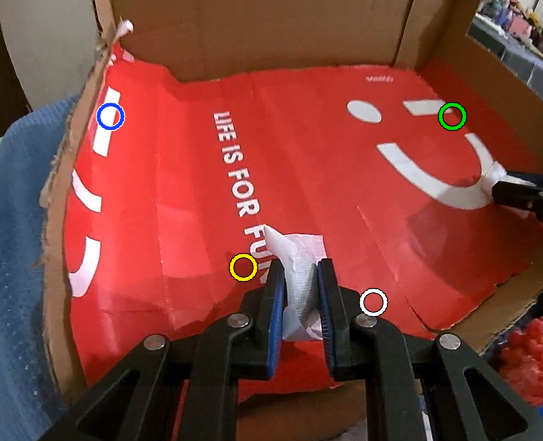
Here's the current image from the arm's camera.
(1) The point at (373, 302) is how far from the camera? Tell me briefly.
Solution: Somewhere near 0.125 metres.
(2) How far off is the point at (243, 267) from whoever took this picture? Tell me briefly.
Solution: I'd estimate 0.137 metres.
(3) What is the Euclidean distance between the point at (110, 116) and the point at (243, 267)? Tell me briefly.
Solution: Roughly 0.123 metres.
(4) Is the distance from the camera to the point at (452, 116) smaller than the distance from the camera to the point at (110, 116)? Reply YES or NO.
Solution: NO.
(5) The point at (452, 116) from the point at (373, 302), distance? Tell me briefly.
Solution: About 0.225 metres, straight-line.
